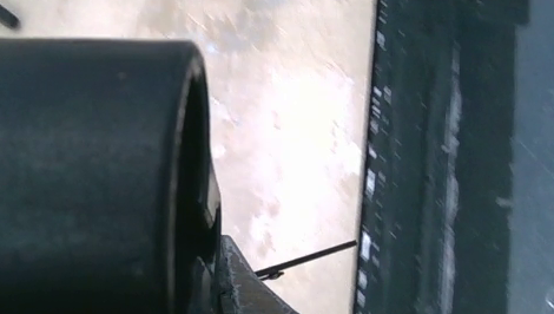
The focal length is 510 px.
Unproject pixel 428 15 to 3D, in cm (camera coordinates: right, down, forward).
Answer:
(11.7, -11.1, 41.9)

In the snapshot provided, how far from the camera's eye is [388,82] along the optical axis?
0.402m

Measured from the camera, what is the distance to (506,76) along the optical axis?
42.5 centimetres

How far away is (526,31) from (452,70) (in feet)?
0.250

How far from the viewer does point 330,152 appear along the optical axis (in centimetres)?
38.3

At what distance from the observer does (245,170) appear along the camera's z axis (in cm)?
36.4

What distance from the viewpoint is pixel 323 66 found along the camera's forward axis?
1.292 feet

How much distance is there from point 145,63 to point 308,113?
323mm

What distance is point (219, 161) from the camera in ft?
1.180

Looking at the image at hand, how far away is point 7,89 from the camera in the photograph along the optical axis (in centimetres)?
5.8

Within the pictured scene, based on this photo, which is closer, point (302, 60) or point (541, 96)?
point (302, 60)

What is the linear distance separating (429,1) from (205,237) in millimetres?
365

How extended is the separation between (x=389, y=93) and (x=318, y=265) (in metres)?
0.140

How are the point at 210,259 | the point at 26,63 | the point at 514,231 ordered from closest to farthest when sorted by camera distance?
the point at 26,63 → the point at 210,259 → the point at 514,231

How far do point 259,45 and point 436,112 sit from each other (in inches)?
5.66

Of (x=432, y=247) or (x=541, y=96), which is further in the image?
(x=541, y=96)

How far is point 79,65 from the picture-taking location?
0.203 feet

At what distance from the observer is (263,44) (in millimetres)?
384

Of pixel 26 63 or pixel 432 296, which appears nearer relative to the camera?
pixel 26 63

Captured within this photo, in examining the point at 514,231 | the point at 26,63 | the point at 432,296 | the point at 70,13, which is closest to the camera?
the point at 26,63

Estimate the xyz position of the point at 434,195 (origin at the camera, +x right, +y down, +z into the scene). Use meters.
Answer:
(0.114, 0.028, 0.392)

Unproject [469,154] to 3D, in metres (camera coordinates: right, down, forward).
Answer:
(0.143, -0.002, 0.405)

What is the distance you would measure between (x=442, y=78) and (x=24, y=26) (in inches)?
12.41
